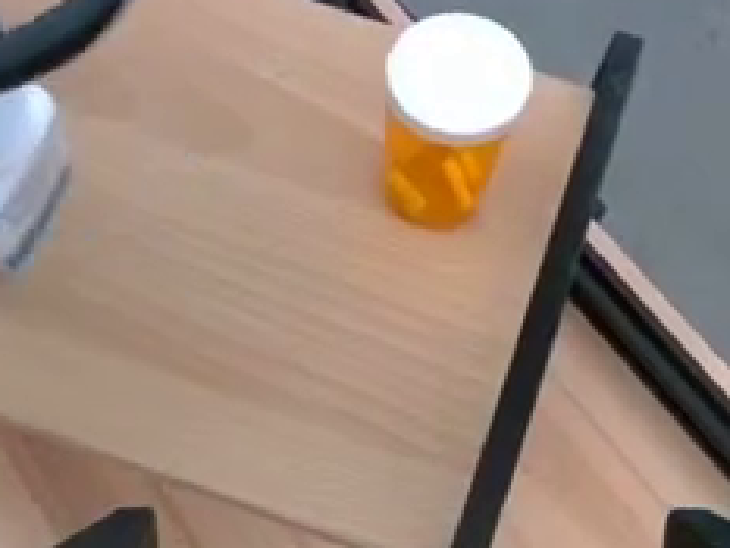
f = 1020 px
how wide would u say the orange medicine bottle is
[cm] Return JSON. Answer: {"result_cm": 3.8}
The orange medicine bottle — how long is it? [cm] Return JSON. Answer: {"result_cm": 7.3}
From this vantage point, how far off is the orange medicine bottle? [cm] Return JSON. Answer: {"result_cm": 31.1}
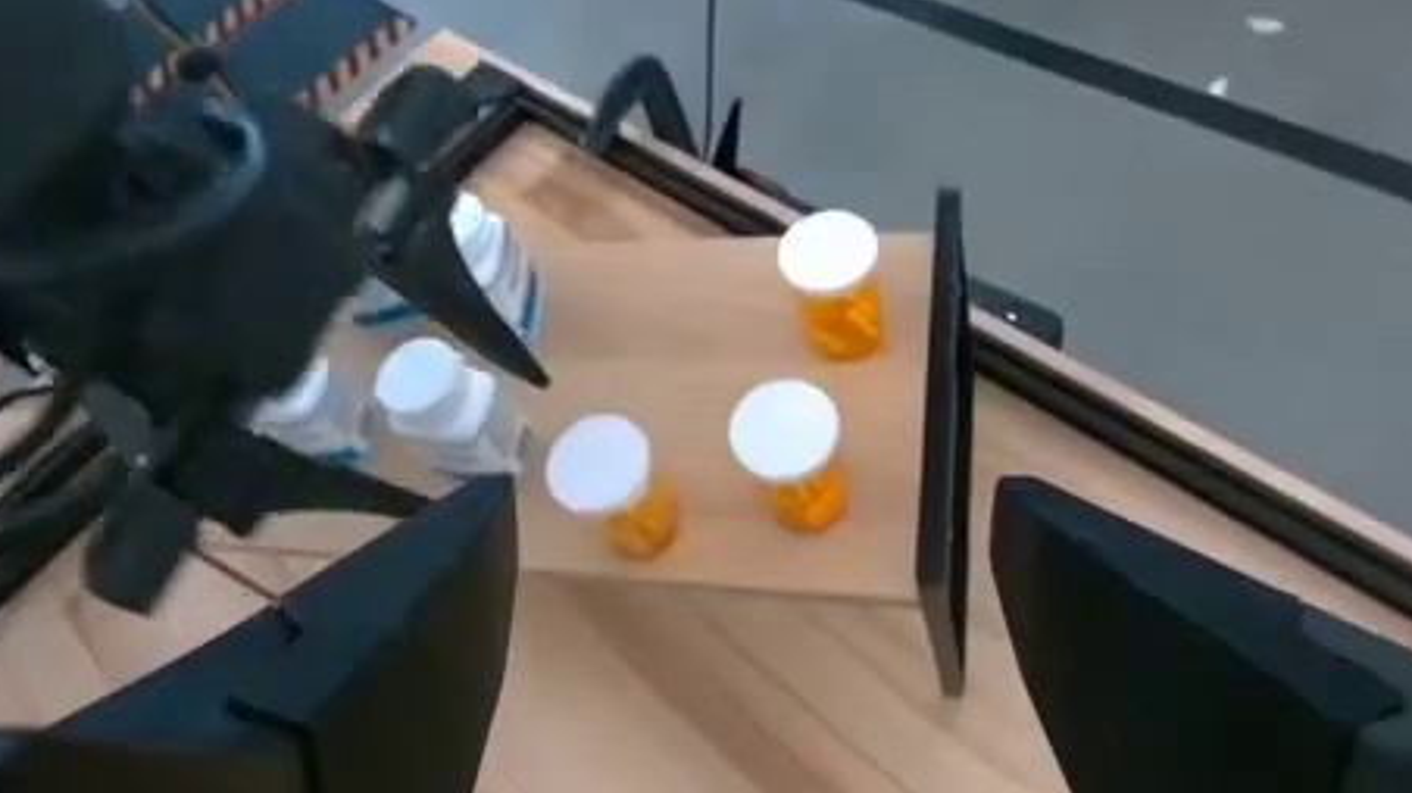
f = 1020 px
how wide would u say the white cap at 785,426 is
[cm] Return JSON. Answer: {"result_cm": 4.5}
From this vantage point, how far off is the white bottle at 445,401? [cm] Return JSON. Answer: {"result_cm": 44.9}
